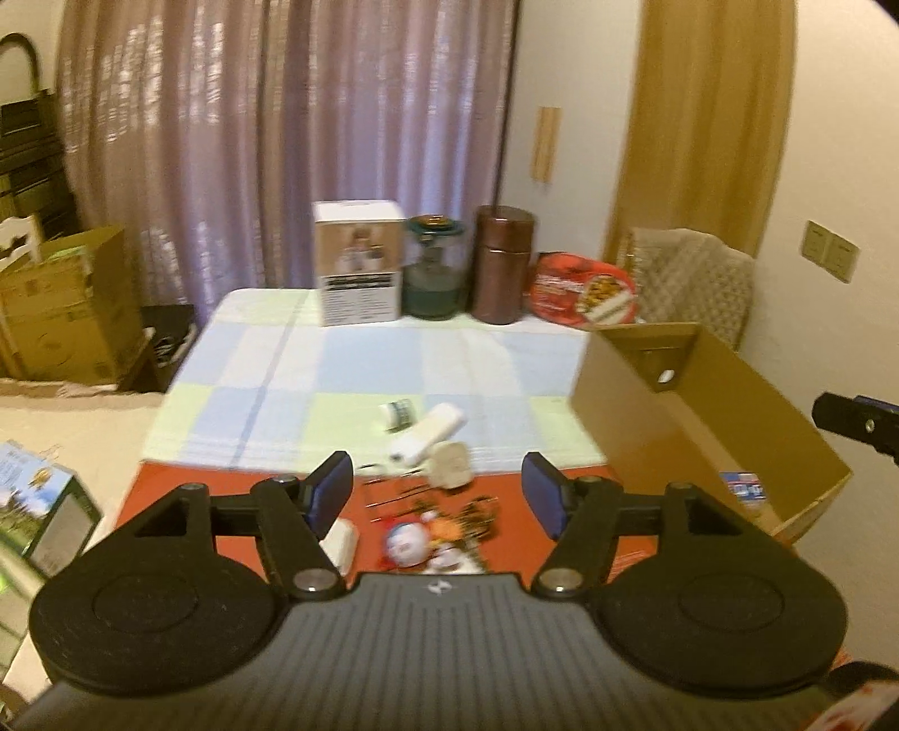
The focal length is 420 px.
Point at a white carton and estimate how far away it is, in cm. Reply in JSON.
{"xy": [357, 261], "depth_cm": 63.9}
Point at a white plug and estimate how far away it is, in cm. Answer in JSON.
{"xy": [449, 472], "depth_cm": 43.0}
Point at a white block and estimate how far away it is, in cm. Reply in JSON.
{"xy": [342, 541], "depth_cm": 34.4}
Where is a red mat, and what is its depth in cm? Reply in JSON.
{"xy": [505, 495], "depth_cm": 44.1}
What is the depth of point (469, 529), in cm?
36.9
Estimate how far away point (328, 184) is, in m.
1.413
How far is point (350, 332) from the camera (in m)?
0.683
